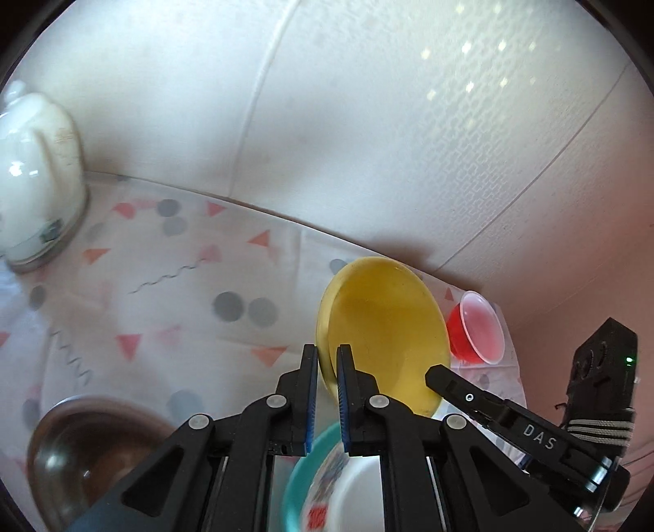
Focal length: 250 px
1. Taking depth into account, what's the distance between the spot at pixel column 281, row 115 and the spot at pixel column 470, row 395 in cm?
approx. 29.3 cm
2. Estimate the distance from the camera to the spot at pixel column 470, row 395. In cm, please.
approx. 12.5 cm
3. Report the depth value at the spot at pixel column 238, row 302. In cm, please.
approx. 23.5 cm
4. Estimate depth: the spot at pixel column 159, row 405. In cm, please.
approx. 15.4 cm
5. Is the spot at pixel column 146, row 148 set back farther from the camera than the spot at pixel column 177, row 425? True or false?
true
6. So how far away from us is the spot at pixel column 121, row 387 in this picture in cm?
approx. 14.4 cm
